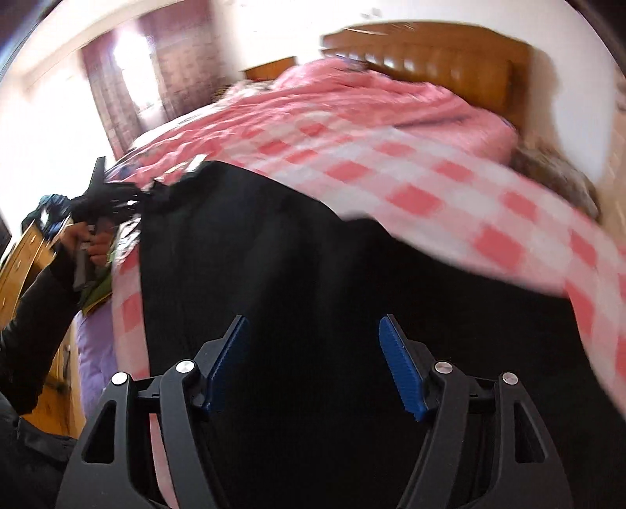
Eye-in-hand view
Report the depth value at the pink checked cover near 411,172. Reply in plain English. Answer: In camera coordinates, the pink checked cover near 411,172 has a depth of 30.6 cm.
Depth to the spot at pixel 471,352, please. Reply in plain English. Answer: Looking through the camera, the spot at pixel 471,352 is about 12.6 cm away.
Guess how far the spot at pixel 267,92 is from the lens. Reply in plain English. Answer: The z-distance from the camera to the spot at pixel 267,92 is 109.1 cm.
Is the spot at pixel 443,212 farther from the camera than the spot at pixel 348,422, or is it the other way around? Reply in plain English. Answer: Comparing how far the spot at pixel 443,212 and the spot at pixel 348,422 are from the camera, the farther is the spot at pixel 443,212.
